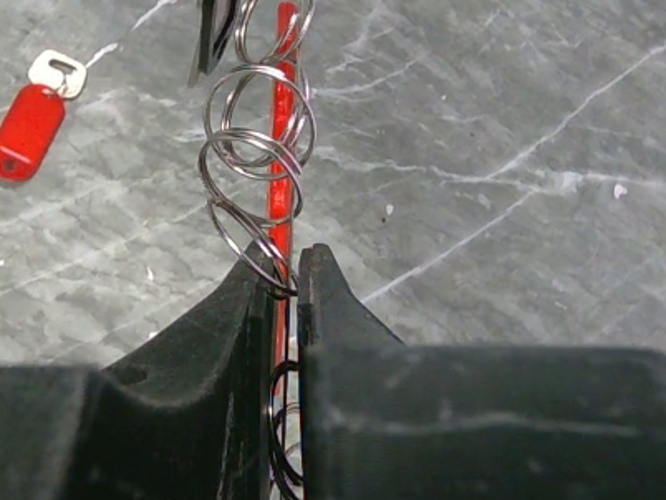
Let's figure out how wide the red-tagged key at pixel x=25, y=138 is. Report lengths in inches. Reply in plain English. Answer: The width across the red-tagged key at pixel x=25, y=138 works out to 0.8in.
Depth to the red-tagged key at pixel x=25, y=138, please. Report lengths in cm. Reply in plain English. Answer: The red-tagged key at pixel x=25, y=138 is at a depth of 29.4cm.
